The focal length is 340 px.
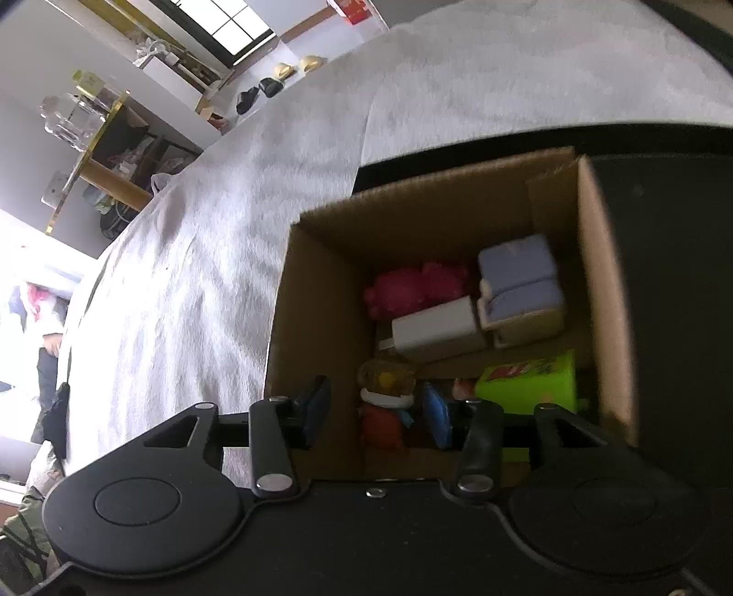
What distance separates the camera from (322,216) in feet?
0.53

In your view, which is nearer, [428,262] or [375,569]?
[375,569]

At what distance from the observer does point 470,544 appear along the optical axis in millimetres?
44

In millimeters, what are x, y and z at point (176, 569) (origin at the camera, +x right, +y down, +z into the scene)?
(-29, 37, 34)

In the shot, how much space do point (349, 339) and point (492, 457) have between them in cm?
12.6

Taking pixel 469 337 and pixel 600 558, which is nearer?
pixel 600 558

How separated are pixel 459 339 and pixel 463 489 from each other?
11.1 centimetres

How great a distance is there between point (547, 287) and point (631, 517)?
11.5cm

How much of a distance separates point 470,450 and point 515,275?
0.332 ft

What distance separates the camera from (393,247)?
0.18 metres

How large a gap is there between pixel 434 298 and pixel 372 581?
151 mm

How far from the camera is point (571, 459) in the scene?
0.199ft

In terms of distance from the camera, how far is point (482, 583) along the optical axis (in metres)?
0.04

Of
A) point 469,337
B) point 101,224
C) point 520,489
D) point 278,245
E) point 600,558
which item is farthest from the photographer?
point 101,224

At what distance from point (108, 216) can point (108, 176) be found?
621 mm

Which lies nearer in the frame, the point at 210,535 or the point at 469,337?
the point at 210,535

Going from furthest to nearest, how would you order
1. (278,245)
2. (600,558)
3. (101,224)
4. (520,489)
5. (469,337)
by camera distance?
(101,224), (278,245), (469,337), (520,489), (600,558)

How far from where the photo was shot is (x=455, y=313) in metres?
0.16

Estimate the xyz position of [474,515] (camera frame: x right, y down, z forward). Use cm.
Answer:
(1.8, 3.4, 5.0)

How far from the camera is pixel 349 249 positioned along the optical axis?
7.18 inches

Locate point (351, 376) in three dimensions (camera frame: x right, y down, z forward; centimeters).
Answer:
(-1.2, 3.0, 18.1)

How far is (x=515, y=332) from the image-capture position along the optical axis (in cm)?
15.3

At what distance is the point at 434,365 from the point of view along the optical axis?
0.606ft
